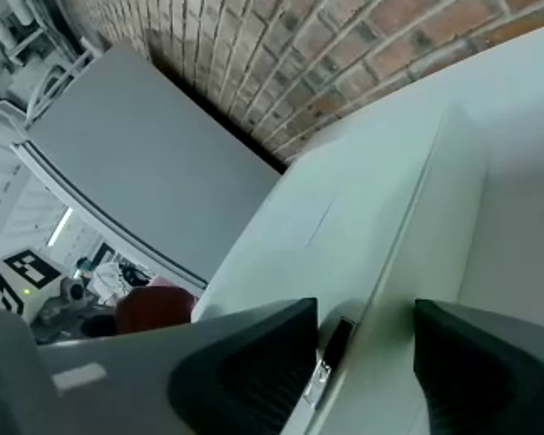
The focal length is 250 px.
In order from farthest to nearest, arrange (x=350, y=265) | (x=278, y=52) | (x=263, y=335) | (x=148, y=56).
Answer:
(x=148, y=56) > (x=278, y=52) > (x=350, y=265) > (x=263, y=335)

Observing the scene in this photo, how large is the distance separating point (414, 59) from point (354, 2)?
5.16 inches

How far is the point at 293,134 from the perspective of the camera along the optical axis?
0.812m

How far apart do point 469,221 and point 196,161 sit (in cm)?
93.3

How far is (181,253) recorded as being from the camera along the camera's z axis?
0.931m

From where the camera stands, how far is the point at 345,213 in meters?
0.131

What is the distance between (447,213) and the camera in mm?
103

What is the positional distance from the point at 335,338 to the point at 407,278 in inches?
1.59

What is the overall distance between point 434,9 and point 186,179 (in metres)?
0.887

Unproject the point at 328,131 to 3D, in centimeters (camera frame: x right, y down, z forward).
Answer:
(13.1, -21.1, 58.6)

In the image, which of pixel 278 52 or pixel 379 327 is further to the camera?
pixel 278 52

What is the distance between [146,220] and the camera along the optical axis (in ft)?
2.945

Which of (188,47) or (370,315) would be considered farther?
(188,47)

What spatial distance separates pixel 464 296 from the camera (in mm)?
113

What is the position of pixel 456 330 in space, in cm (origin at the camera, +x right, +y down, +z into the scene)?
(5.2, 3.7, 6.1)

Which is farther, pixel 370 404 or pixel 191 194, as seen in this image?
pixel 191 194

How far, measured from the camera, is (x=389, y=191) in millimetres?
113

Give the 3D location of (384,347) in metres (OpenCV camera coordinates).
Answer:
(0.043, 0.057, 0.095)

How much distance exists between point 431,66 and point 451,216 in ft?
1.077

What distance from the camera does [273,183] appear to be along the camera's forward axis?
1.028m

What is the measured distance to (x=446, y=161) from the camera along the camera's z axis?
10.2cm

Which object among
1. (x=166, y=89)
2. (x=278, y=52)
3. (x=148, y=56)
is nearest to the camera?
(x=278, y=52)

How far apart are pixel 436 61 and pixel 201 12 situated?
0.583 m
